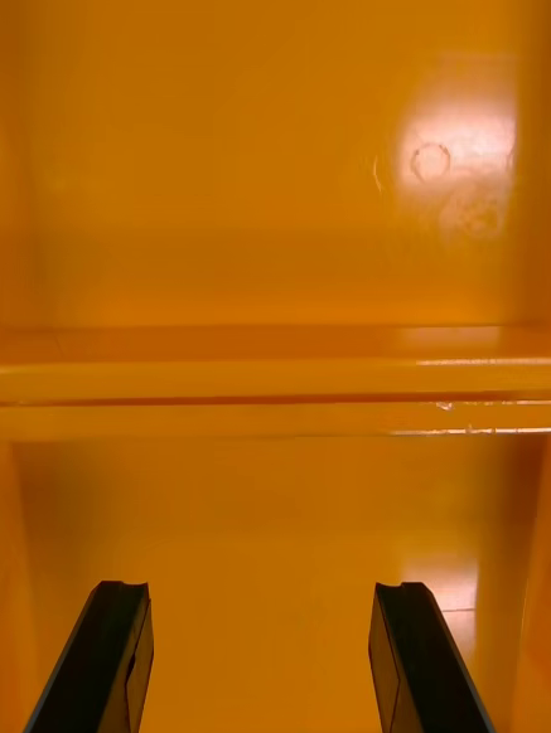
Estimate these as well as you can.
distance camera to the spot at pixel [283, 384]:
20.7cm
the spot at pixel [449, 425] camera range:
21.7cm
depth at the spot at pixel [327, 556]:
29.9cm
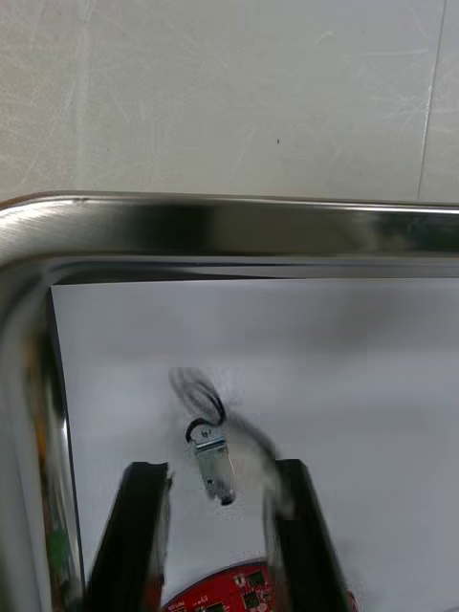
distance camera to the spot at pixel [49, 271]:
8.4cm
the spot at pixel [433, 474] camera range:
14.3cm
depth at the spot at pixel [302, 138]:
10.3cm
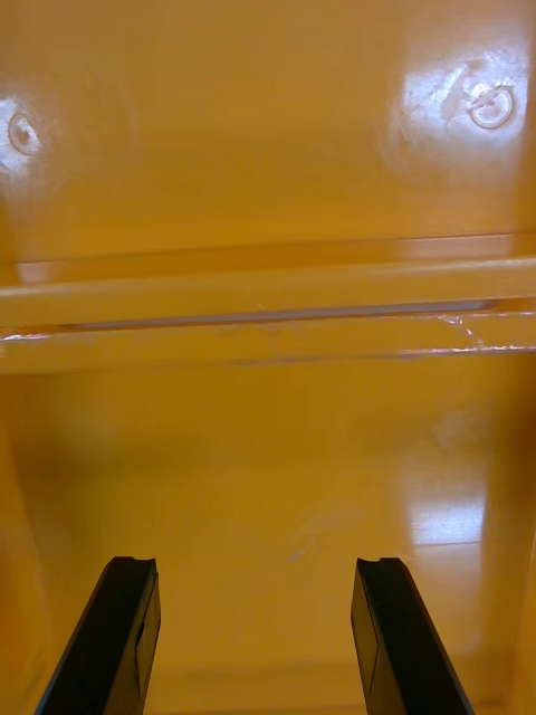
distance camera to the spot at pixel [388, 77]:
19.2cm
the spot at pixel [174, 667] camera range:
29.1cm
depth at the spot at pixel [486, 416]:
24.0cm
